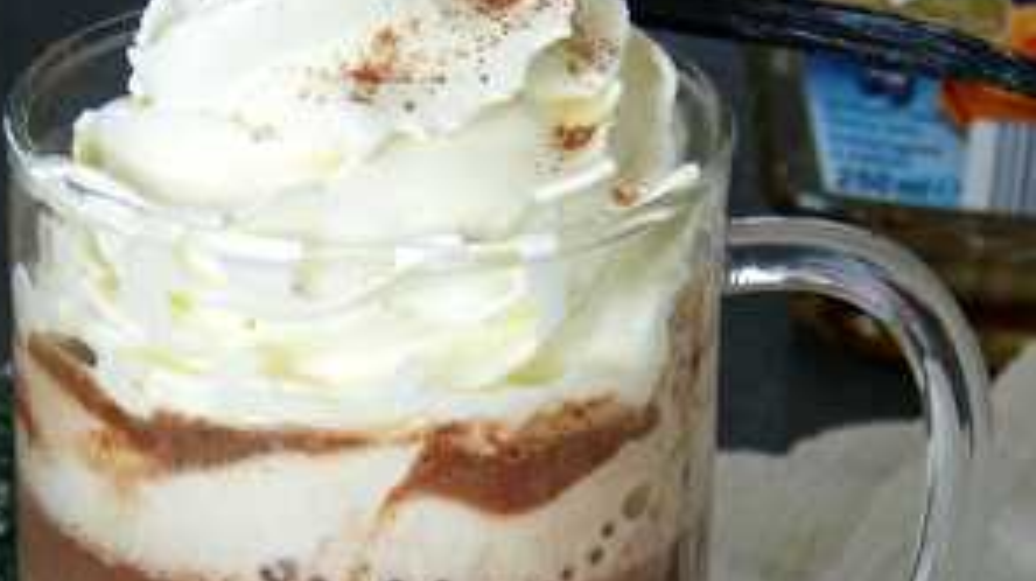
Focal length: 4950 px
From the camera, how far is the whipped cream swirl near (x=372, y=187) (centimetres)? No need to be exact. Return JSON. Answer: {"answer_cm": 54}
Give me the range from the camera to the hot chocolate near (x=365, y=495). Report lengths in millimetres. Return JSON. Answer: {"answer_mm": 550}
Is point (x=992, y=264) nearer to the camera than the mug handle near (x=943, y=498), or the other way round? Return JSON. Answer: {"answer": "mug handle near (x=943, y=498)"}
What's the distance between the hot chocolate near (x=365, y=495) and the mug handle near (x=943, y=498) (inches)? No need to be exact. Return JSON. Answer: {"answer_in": 3}
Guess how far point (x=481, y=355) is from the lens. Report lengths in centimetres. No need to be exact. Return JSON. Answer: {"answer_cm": 54}
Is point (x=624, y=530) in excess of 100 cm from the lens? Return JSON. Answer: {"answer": false}
